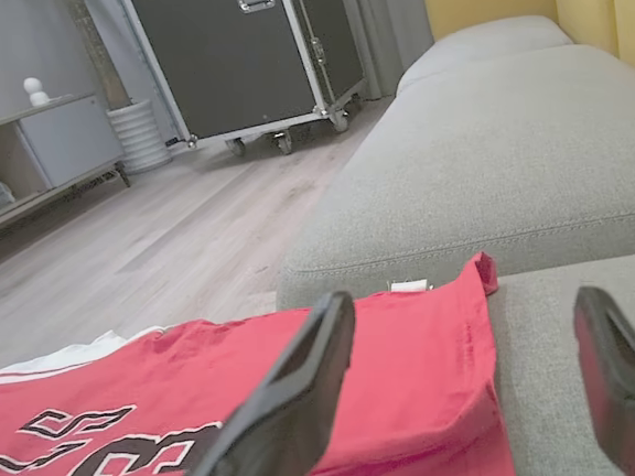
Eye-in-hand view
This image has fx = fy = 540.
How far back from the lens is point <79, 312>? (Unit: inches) That's 65.5 in.
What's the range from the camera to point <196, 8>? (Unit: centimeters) Looks like 258.1 cm.
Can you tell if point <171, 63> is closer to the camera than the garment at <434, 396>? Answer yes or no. No.
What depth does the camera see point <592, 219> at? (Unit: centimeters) It's about 46.9 cm away.
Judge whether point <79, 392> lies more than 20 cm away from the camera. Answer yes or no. Yes.
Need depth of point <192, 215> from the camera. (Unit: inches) It's roughly 88.9 in from the lens.
